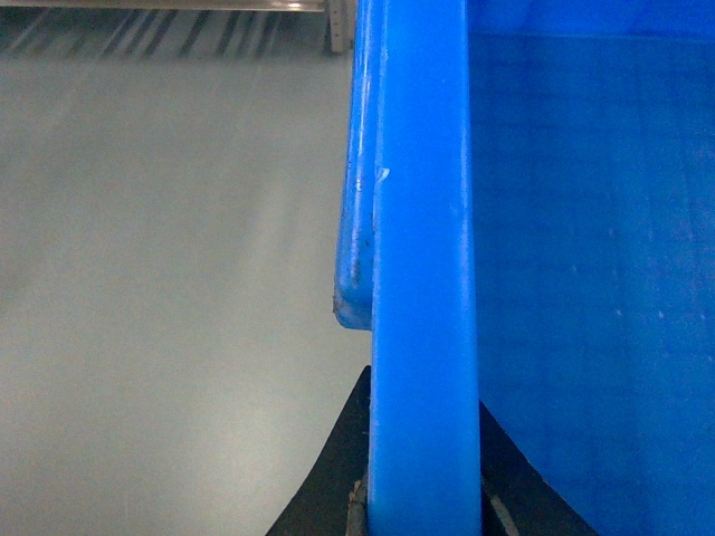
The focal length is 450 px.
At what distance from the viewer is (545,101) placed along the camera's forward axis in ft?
0.85

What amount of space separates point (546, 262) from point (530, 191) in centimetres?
4.1

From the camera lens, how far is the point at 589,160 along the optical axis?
0.800ft

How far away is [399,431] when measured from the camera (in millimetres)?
62

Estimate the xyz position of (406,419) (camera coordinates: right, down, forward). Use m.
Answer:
(0.005, 0.020, 0.063)

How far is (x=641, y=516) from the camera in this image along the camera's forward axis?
0.680 feet

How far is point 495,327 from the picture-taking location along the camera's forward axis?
24.1 centimetres

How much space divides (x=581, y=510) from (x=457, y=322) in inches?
7.29

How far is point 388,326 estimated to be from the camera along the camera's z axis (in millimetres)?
66

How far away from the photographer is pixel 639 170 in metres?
0.24

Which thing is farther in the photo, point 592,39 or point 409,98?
point 592,39

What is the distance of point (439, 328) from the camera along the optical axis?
66 millimetres

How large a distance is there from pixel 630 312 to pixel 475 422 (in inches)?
7.72

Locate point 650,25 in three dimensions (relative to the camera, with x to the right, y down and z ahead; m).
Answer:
(0.174, -0.157, 0.278)

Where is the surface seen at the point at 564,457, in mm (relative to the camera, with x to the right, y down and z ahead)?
(91, 83, 208)

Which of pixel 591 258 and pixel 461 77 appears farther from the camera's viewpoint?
pixel 591 258

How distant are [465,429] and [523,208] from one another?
0.20 metres

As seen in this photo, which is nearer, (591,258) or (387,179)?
(387,179)

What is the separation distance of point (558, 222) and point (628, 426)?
0.10 m

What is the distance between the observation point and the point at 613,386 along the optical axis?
0.699ft
